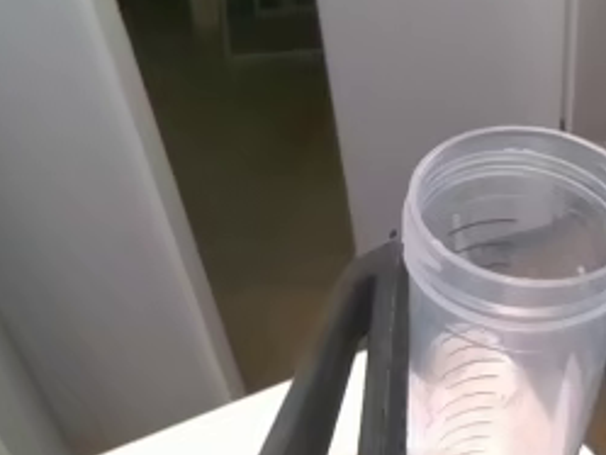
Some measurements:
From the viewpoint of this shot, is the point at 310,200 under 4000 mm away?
yes

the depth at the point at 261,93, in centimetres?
It's 224.3 cm away.

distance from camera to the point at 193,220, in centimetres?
The point at 193,220 sits about 180.1 cm away.

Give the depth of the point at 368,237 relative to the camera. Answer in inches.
The depth is 56.8 in.

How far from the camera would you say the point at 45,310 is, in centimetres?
Around 107.2 cm.

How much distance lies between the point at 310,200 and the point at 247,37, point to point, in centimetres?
91.5 cm

